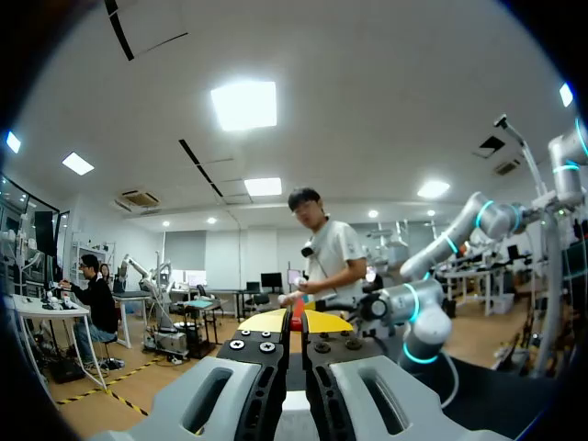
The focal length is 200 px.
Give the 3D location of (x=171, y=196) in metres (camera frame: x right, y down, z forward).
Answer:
(-2.449, -0.597, 3.151)

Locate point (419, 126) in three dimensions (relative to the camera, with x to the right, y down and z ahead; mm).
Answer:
(1494, -1245, 1825)

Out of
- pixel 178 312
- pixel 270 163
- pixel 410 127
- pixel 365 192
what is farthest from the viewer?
pixel 178 312

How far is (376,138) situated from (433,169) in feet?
5.246

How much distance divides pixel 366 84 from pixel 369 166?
159.2 cm

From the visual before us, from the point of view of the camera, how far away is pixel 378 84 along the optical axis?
4.432ft

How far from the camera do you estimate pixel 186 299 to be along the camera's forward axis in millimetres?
4584

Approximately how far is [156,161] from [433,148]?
3995 millimetres

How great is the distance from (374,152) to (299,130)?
1124 millimetres

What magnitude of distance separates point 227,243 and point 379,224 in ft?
14.656

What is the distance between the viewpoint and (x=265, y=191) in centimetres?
340.4

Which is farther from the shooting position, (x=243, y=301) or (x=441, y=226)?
(x=441, y=226)

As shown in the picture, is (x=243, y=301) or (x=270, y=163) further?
(x=243, y=301)

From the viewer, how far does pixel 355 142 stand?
226.3 centimetres

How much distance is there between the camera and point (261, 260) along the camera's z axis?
5171 millimetres

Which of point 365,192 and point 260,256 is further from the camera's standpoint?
point 260,256

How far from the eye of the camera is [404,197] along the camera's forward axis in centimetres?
410.6

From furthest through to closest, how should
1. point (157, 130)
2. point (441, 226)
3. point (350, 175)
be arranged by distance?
point (441, 226) → point (350, 175) → point (157, 130)

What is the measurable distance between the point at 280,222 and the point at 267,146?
2991 millimetres

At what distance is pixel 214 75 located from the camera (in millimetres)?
1156

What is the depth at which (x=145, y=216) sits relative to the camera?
3595 mm

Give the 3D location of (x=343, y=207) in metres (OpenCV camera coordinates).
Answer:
(0.993, -0.441, 4.234)

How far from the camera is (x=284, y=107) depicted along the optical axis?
1.676m
